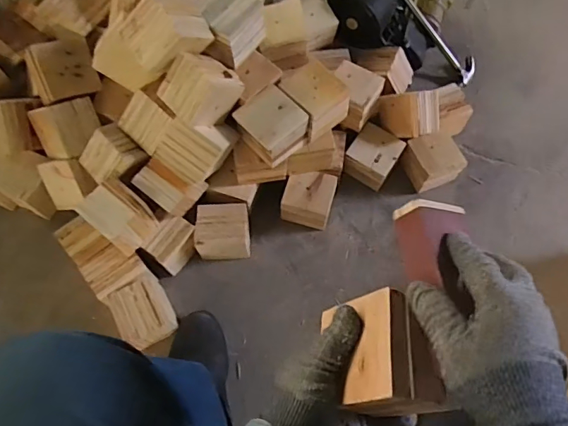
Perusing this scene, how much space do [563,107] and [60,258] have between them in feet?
3.941

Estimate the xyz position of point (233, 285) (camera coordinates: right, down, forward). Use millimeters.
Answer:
(-99, 145, 935)

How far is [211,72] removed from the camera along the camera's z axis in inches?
29.83

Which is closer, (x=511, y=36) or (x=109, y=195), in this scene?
(x=109, y=195)

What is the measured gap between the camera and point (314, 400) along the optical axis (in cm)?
37.9

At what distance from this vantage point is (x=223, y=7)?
80.9 centimetres

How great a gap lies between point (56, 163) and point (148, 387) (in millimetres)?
616

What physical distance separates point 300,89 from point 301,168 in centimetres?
16.5

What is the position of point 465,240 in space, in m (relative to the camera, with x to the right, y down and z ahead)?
(0.156, 0.023, 0.397)

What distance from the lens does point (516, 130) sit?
3.533 feet

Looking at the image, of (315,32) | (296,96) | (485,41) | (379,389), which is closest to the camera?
(379,389)

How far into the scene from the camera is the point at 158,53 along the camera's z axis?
0.756 m

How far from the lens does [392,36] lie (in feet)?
3.408

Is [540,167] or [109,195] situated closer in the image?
[109,195]

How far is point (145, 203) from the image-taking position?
87.2cm

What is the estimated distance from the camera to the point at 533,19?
1222 mm

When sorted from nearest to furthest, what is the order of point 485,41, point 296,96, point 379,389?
point 379,389 < point 296,96 < point 485,41

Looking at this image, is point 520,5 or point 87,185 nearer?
point 87,185

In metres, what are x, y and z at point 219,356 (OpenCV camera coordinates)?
(-0.117, 0.262, 0.861)

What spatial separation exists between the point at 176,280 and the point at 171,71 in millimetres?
407

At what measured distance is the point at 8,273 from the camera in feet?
3.370

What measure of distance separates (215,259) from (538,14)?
1.075 metres

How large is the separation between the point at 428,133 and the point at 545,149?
1.050 ft
